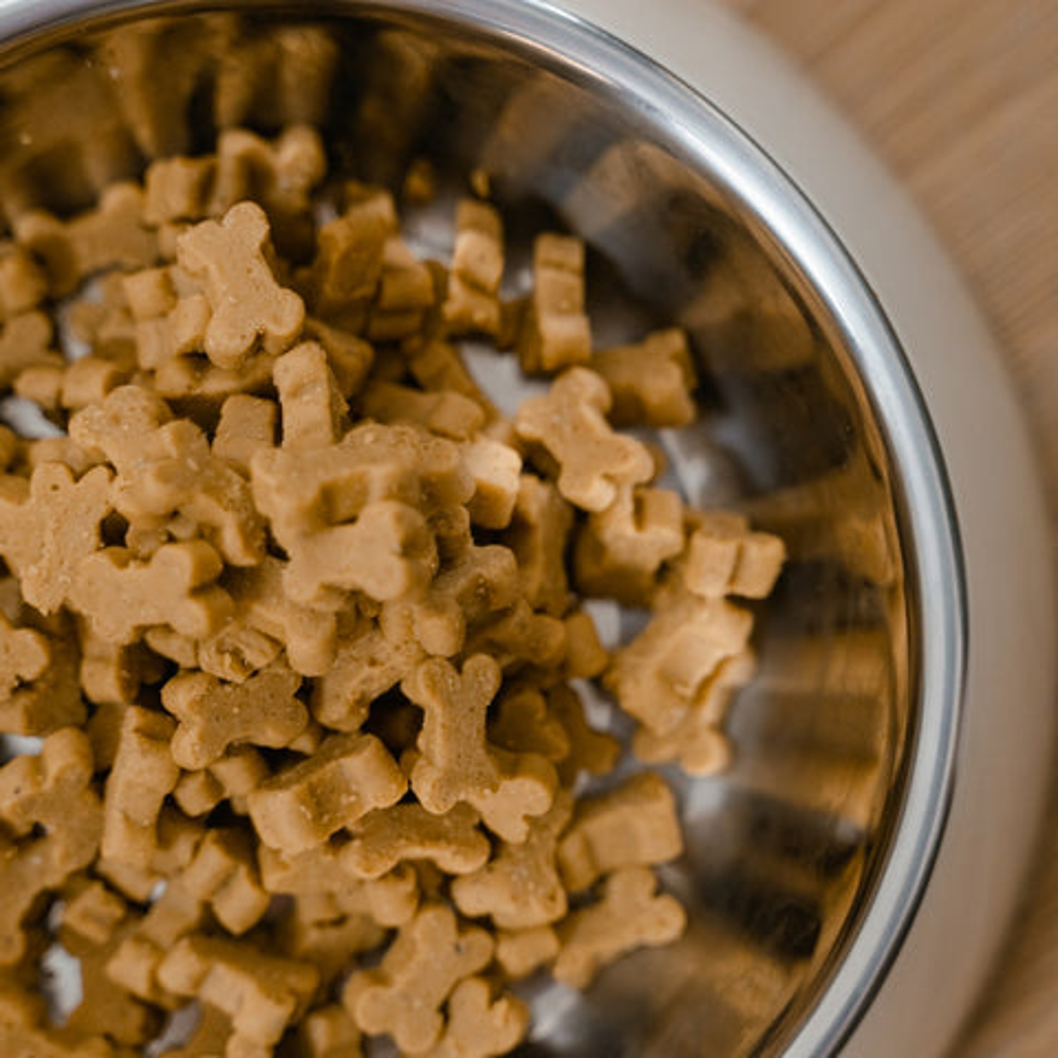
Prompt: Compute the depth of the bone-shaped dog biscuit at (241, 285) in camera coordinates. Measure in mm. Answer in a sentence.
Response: The bone-shaped dog biscuit at (241, 285) sits about 225 millimeters away.

